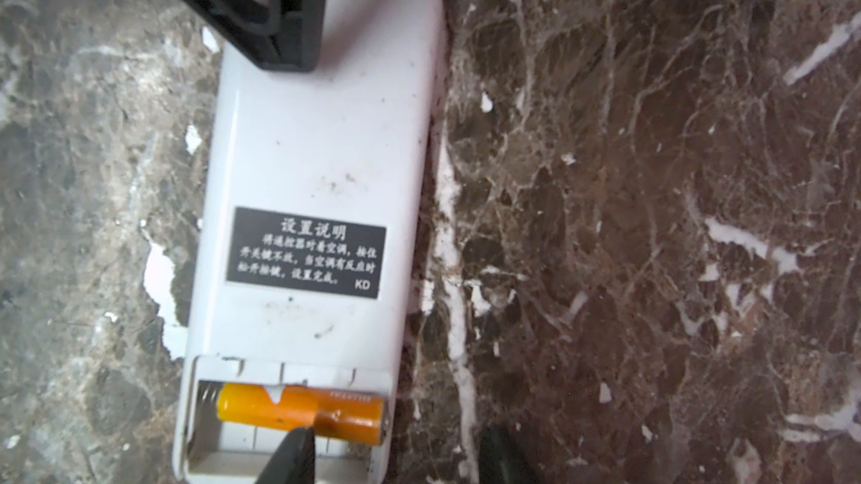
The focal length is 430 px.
**Question:** Is the arm lined up on the battery located at (345,417), give or take 3 centimeters?
**Answer:** yes

